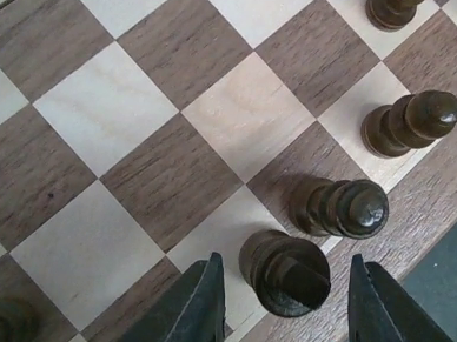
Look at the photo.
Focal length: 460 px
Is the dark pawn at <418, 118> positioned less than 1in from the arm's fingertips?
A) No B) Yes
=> A
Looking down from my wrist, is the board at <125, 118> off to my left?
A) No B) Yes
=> B
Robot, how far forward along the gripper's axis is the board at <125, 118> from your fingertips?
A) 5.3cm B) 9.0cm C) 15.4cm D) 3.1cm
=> A
